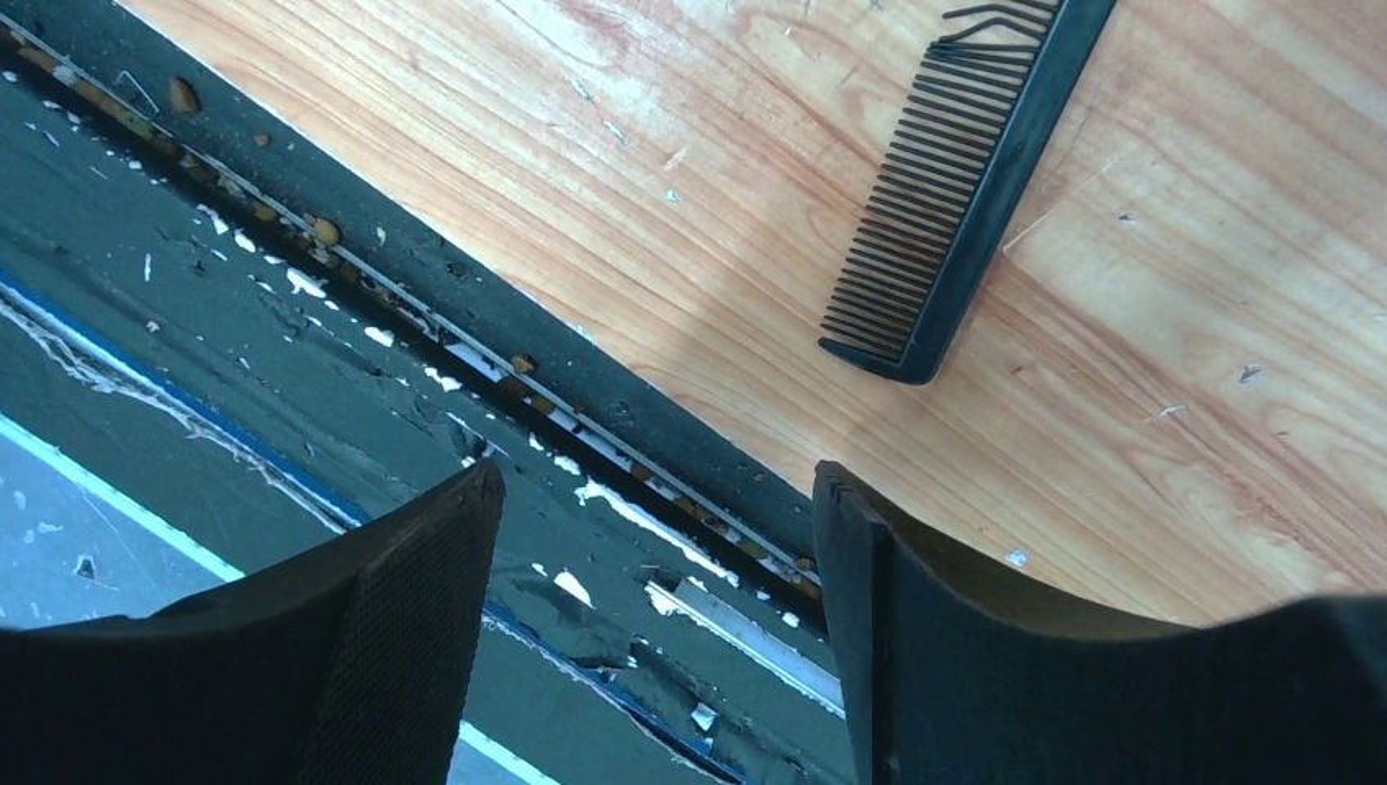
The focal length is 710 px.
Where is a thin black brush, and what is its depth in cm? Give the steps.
Location: (995, 89)
Opposite edges: (893, 138), (1018, 199)
Span in the image = √((1018 - 893)² + (199 - 138)²) = 139 px
Physical span ≈ 2.5 cm
Distance = focal length · physical span / span in the image = 710 · 2.5 / 139 = 12.8 cm
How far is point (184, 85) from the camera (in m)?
0.18
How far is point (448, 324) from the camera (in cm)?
19.7
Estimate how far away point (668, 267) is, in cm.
15.1
